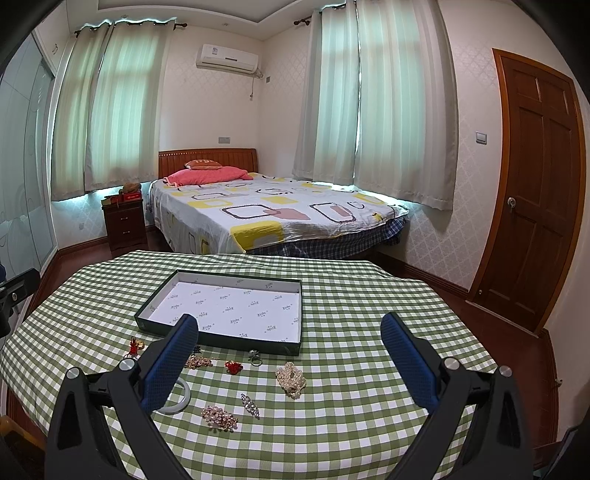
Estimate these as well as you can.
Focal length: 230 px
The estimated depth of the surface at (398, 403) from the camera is 262 mm.
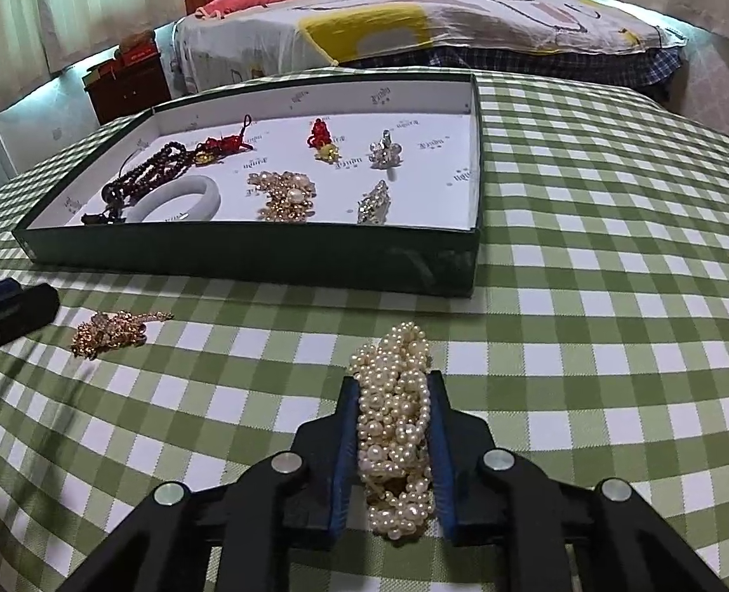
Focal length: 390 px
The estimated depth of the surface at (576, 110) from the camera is 291 mm.
